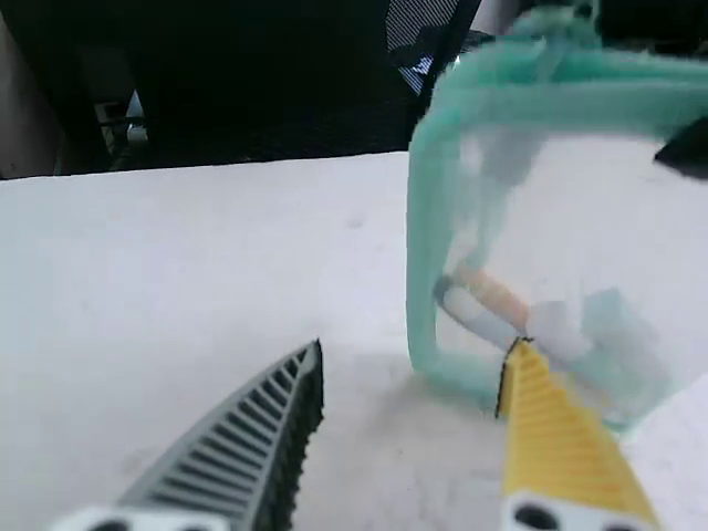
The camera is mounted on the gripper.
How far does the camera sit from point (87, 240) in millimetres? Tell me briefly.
Depth: 336 millimeters.
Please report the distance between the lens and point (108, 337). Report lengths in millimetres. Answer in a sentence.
It's about 287 millimeters away.
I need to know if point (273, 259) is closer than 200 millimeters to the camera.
no
